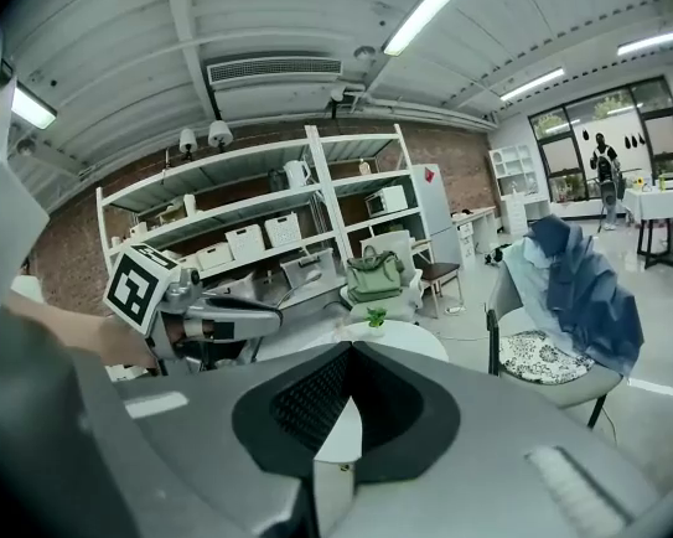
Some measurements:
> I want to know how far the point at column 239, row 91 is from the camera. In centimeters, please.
~121.1 centimeters.
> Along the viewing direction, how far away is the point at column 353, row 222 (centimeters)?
~221.2 centimeters.
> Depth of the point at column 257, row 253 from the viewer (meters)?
~1.391 meters.
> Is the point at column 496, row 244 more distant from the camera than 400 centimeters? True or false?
False.
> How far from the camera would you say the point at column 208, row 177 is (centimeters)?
~148.2 centimeters.
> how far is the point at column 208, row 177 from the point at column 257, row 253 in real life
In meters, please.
~0.942 meters.
